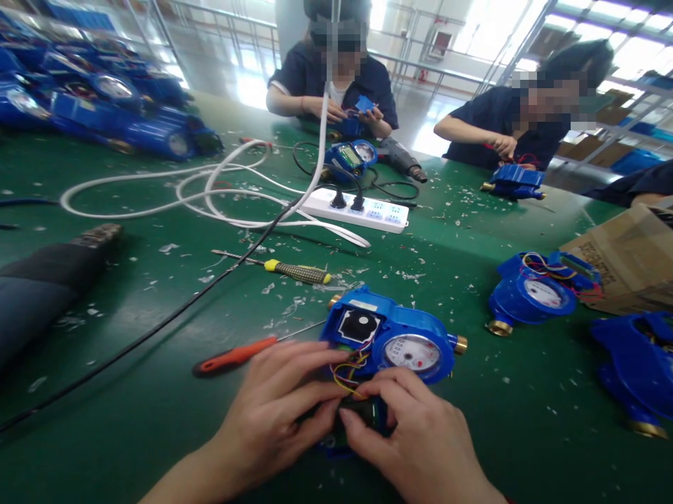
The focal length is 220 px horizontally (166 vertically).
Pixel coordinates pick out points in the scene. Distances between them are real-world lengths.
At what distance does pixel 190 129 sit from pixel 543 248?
0.944 meters

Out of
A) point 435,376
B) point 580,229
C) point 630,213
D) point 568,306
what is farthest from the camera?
point 580,229

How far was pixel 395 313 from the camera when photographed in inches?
9.20

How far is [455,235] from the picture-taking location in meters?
0.479

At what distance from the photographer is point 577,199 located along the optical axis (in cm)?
71.1

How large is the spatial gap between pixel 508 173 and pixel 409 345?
731 mm

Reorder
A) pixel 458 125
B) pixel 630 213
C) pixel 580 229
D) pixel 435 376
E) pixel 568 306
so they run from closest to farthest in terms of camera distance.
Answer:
pixel 435 376 < pixel 568 306 < pixel 630 213 < pixel 580 229 < pixel 458 125

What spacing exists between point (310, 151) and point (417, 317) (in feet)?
2.427

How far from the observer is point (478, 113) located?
27.36 inches

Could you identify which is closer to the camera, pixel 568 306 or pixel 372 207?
pixel 568 306

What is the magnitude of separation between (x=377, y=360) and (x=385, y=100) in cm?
118.0

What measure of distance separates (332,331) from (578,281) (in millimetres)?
361

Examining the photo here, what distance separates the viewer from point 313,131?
87.9cm

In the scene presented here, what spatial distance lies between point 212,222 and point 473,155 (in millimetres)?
1099

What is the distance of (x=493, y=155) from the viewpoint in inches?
35.90

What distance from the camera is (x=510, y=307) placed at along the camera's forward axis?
0.944 feet

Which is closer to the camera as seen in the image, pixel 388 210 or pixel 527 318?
pixel 527 318

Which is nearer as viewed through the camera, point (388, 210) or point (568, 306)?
point (568, 306)

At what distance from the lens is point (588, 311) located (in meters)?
0.345

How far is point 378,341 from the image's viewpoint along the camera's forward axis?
0.226m

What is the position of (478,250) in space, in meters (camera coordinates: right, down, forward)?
(0.329, -0.004, 0.450)

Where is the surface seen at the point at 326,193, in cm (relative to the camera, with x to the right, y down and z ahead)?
(-1.9, -18.1, 51.4)

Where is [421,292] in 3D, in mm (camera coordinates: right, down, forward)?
(152, 96, 365)
